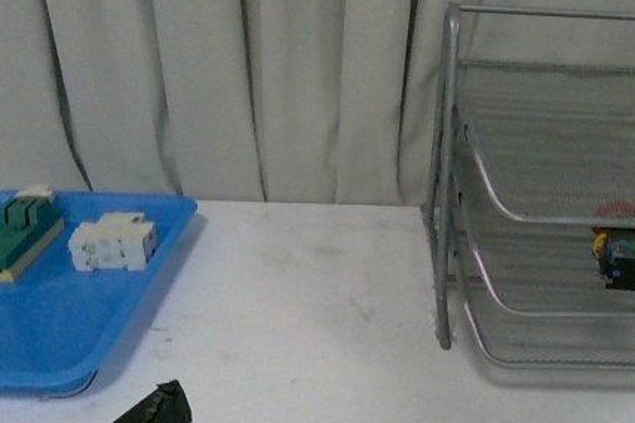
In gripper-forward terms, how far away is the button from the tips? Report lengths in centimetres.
Approximately 35.0 cm

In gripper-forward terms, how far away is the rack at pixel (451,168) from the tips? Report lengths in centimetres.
Approximately 39.6 cm

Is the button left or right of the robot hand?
Right

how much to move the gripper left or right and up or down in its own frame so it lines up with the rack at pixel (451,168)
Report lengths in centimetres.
6.5 cm right and 10.9 cm down

